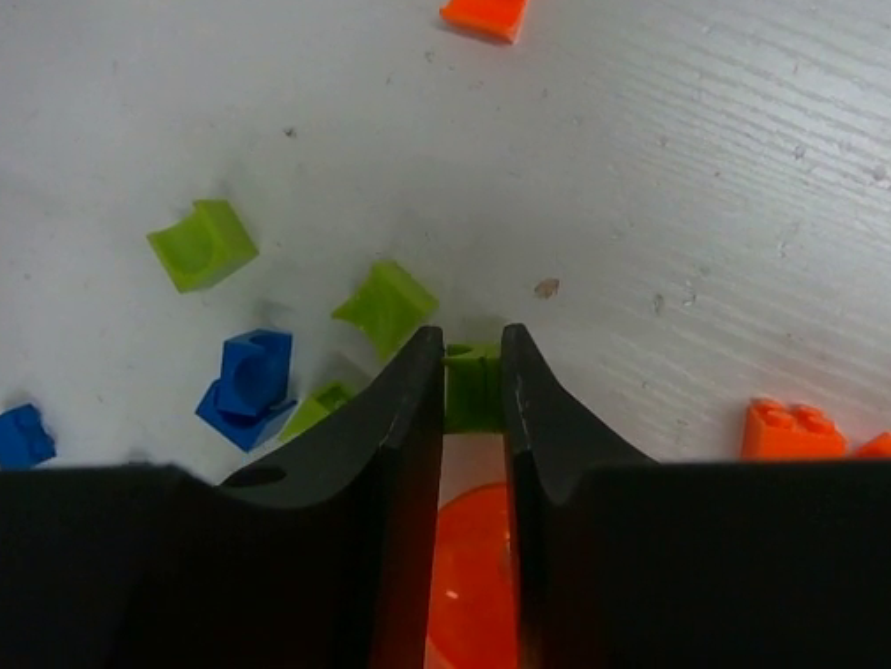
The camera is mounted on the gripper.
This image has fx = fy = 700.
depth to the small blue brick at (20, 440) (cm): 17.5
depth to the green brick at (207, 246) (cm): 16.1
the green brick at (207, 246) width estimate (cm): 2.0
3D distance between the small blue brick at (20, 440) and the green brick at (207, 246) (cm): 7.4
